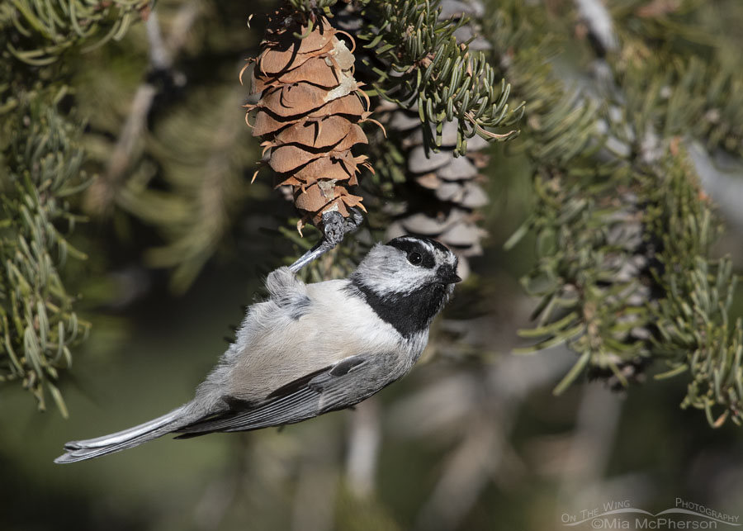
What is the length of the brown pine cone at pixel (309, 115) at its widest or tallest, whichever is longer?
around 54 millimeters
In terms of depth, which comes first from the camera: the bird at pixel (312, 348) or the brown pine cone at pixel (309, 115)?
the brown pine cone
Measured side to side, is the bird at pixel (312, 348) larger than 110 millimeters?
no
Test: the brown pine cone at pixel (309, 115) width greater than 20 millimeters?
yes
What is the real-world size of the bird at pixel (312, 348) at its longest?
around 148 millimeters
